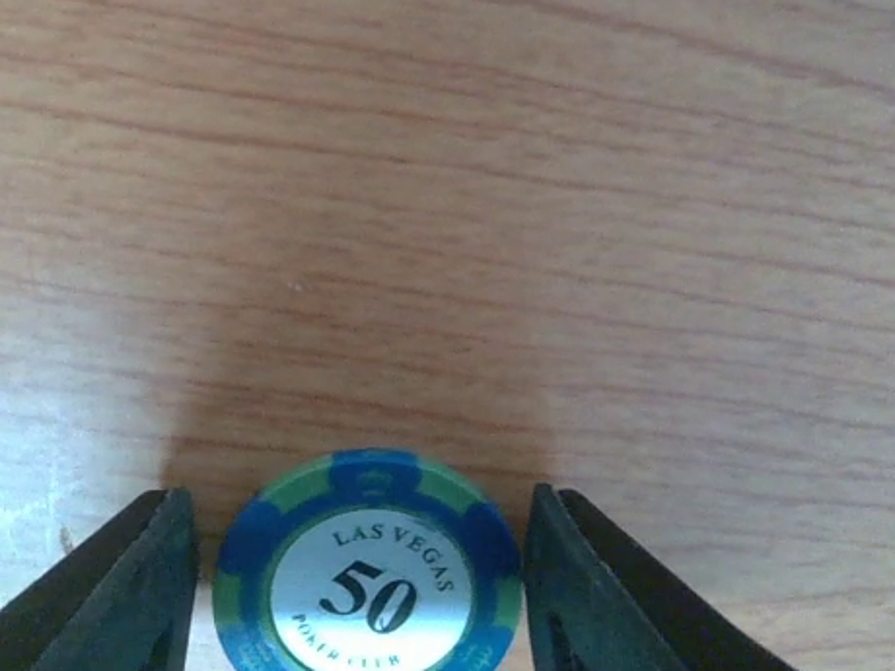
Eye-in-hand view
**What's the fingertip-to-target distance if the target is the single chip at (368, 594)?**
around 7 mm

